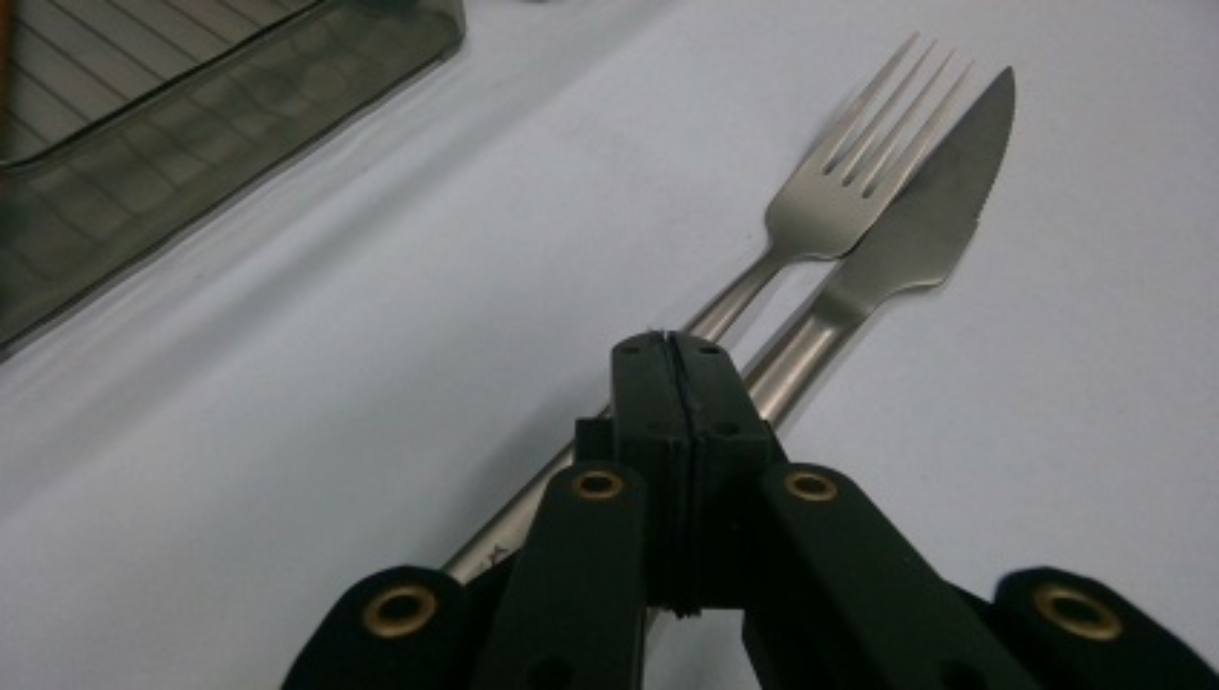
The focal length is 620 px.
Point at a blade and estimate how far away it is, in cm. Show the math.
Position in the image: (907, 251)
Edge pixels: (914, 179), (974, 228)
Apparent size = √((974 - 914)² + (228 - 179)²) = 77 px
Actual size ≈ 1.9 cm
Distance from the camera = focal length × actual size / apparent size = 620 × 1.9 / 77 = 15.3 cm
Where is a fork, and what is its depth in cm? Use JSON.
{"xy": [835, 194], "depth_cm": 15.9}
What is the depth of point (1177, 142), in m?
0.179
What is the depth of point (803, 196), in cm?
15.7
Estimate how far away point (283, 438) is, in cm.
12.0
